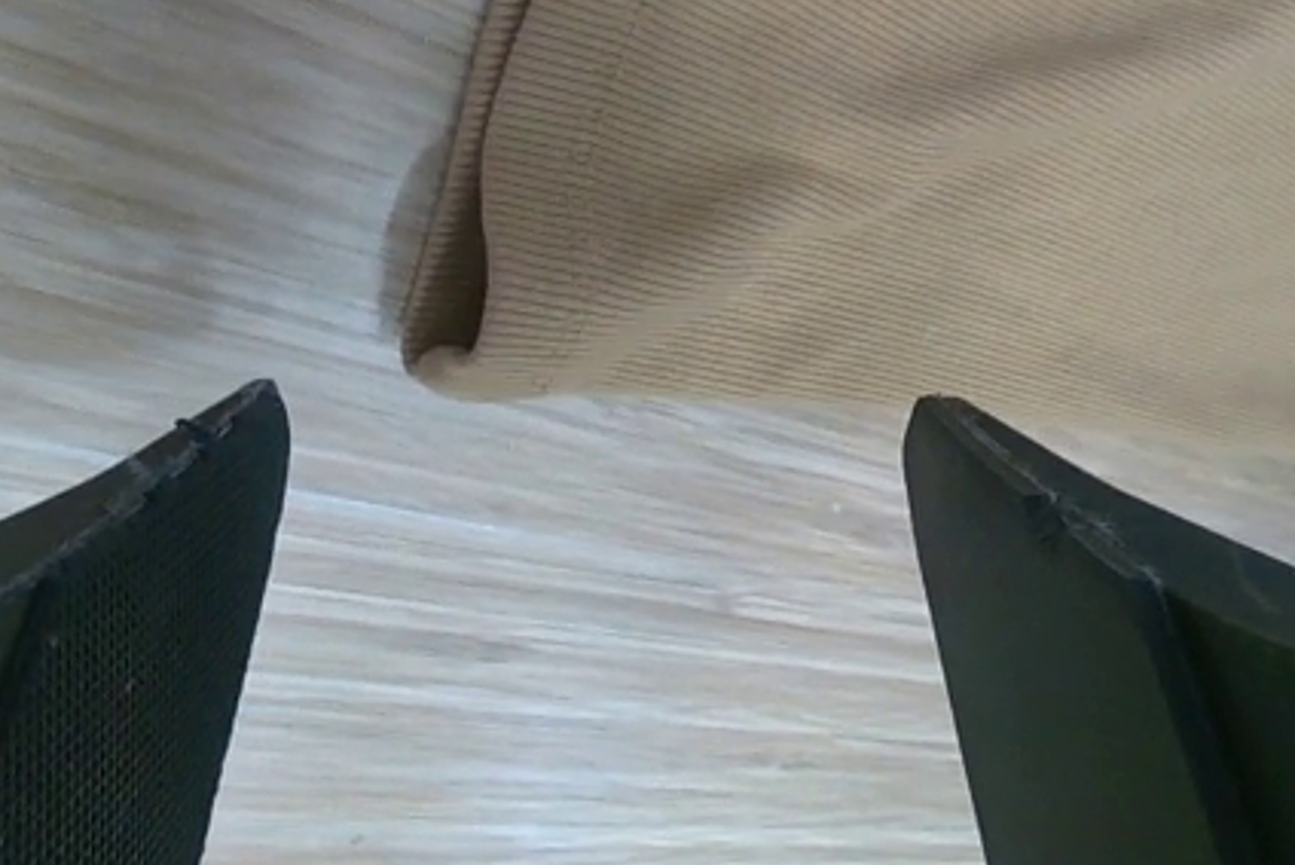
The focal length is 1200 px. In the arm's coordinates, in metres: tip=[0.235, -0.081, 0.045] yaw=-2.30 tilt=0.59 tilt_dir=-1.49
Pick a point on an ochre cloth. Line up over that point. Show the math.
Ochre cloth: at (1067, 25)
Spot straight below the gripper: (505, 288)
Gap right in the image: about 0.100 m
Gap up in the image: about 0.029 m
Image right, in the arm's axes = (cos(yaw), sin(yaw)) = (cos(-2.30), sin(-2.30)) = (-0.666, -0.746)
Image up, in the arm's axes = (-sin(yaw), cos(yaw)) = (0.746, -0.666)
Move = gap right * image right + gap up * image up = 0.100 * (-0.666, -0.746) + 0.029 * (0.746, -0.666) = (-0.045, -0.094) m
Goal = tip + move = (0.235, -0.081) + (-0.045, -0.094) = (0.190, -0.175) m
Length of the move = sqrt((-0.045)^2 + (-0.094)^2) = 0.104 m
Lined up before moving (within 0.02 m)? 0.104 >= 0.02, so no
